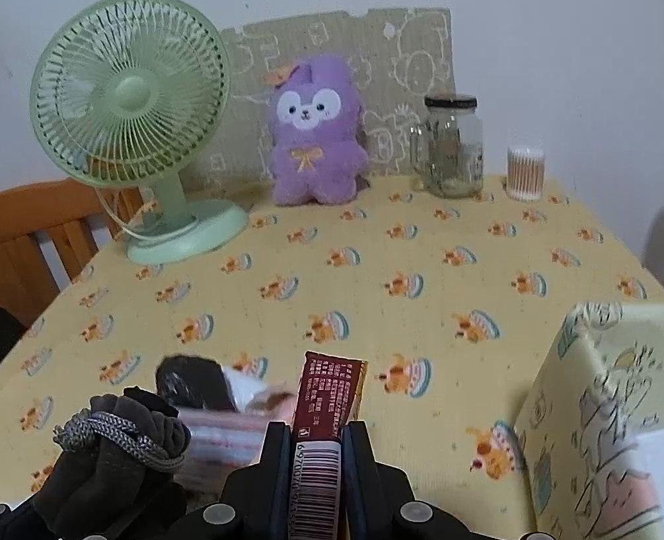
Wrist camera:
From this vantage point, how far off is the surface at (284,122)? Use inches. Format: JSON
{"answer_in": 21.4}
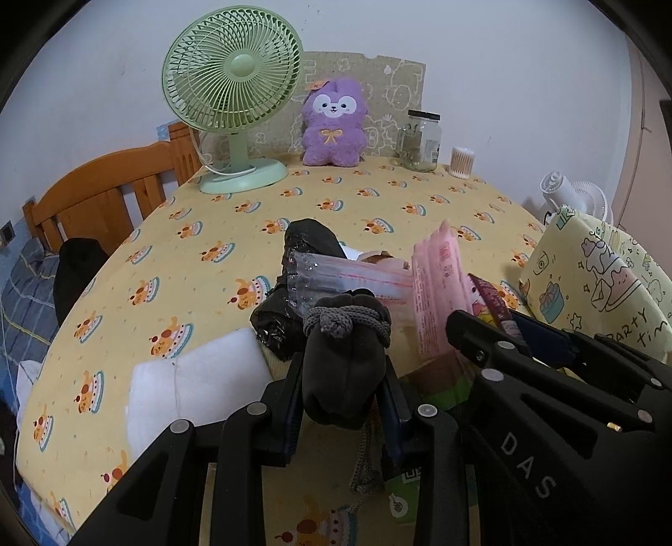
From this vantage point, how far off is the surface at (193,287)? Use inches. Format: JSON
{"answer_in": 8.2}
